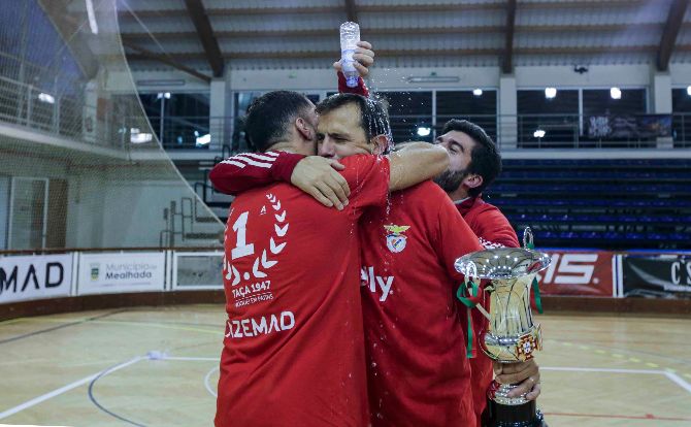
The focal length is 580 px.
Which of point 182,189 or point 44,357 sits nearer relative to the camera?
point 44,357

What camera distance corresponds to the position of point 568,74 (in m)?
14.1

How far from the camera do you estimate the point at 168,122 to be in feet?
49.0

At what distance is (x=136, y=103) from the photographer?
23.8ft

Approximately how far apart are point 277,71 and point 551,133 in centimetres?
694

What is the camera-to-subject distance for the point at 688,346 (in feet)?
21.2

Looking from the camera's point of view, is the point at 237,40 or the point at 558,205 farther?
the point at 237,40

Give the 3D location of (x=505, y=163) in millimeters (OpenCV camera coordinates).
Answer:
(3637, -1134, 13086)

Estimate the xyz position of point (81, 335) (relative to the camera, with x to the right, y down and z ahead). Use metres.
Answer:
(-3.10, 1.44, 6.79)

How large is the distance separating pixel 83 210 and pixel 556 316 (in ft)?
23.1

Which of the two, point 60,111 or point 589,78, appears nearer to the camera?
point 60,111

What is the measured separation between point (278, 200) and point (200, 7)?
1324 centimetres

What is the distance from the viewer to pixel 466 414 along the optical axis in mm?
1332

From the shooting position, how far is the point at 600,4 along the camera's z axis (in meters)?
12.7

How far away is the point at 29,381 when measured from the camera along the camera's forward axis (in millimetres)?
4648

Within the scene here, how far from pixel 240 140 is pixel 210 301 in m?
5.30

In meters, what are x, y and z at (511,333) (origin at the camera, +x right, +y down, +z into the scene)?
(0.31, 0.23, 1.09)

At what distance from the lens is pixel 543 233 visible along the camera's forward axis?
1152 cm

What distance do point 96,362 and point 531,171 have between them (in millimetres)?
10110

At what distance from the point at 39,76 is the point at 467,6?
9.51m

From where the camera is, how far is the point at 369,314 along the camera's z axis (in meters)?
1.34

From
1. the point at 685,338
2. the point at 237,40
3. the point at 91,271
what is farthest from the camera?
the point at 237,40

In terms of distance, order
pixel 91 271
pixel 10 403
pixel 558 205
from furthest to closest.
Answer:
1. pixel 558 205
2. pixel 91 271
3. pixel 10 403
